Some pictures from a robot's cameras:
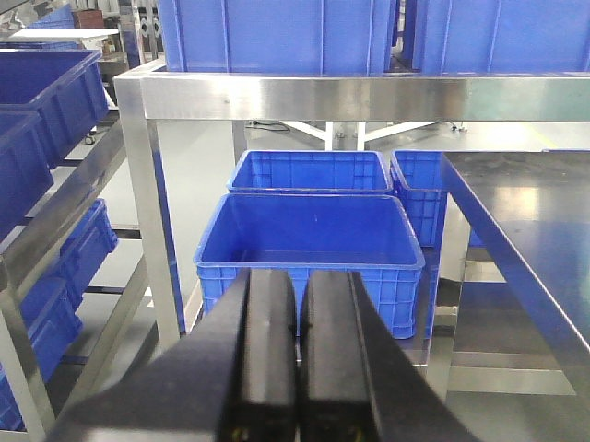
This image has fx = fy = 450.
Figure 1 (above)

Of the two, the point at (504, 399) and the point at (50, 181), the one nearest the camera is the point at (50, 181).
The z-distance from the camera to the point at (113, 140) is 111.1 centimetres.
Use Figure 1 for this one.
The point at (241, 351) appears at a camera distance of 8.2 centimetres.
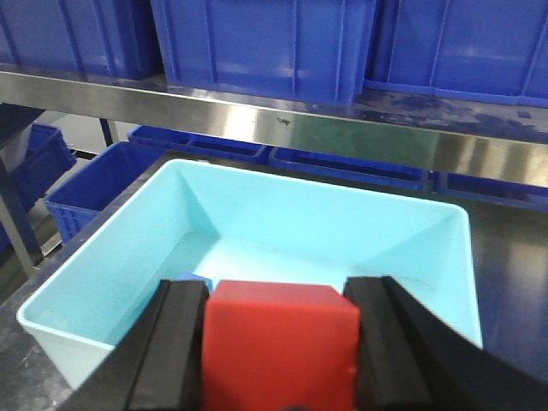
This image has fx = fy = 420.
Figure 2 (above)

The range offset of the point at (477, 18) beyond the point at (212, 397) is 51.8 centimetres.
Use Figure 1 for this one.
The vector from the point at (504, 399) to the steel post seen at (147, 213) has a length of 100.4 centimetres.
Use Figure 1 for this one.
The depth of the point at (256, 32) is 62.7 centimetres.
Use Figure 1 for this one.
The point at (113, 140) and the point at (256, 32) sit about 61.6 centimetres from each other.
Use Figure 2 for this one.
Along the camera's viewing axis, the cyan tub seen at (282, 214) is 46.9 centimetres out.
